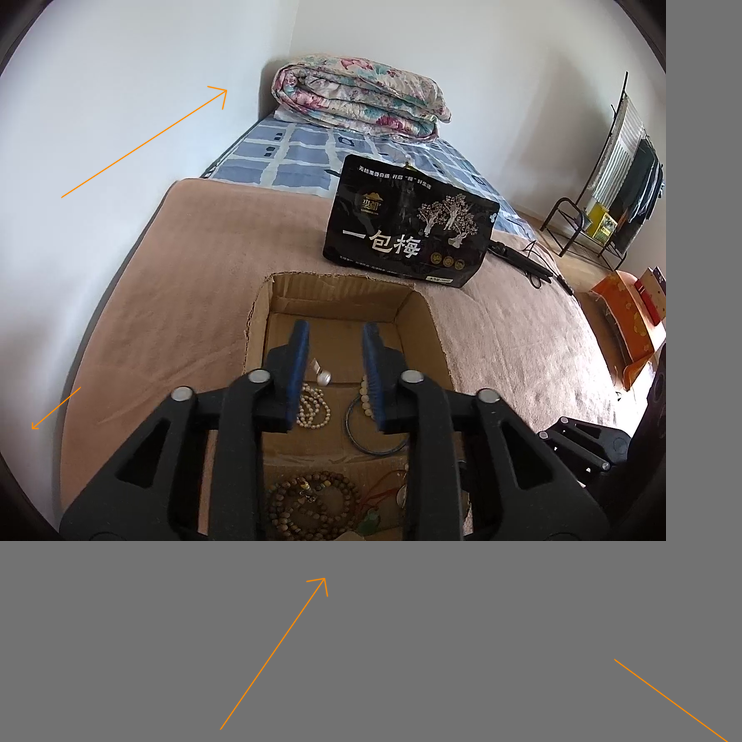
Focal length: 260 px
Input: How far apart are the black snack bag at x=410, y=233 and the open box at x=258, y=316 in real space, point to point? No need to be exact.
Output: roughly 22 centimeters
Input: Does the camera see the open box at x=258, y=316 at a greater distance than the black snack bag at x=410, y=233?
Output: no
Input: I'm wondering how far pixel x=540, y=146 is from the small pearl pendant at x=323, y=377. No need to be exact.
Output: roughly 215 centimeters
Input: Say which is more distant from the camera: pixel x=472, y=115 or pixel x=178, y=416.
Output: pixel x=472, y=115
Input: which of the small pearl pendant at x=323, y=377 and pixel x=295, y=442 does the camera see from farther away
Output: the small pearl pendant at x=323, y=377
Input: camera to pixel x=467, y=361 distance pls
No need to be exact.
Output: roughly 28 centimeters
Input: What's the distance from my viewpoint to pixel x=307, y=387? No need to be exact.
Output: roughly 22 centimeters
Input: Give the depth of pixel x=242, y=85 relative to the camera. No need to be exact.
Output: roughly 60 centimeters
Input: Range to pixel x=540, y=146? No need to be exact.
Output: roughly 132 centimeters
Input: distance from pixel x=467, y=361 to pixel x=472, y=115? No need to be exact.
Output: roughly 161 centimeters
